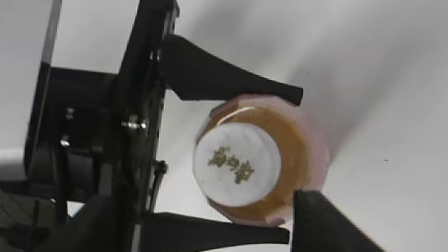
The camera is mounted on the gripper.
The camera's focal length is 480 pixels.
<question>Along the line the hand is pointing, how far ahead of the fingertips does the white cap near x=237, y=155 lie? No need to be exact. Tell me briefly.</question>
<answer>Roughly 0.05 m.</answer>
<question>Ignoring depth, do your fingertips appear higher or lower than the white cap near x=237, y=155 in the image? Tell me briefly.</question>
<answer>In the image, the fingertips appear lower than the white cap near x=237, y=155.</answer>
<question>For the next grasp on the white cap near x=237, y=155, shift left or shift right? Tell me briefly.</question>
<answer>From what I can see, right.</answer>
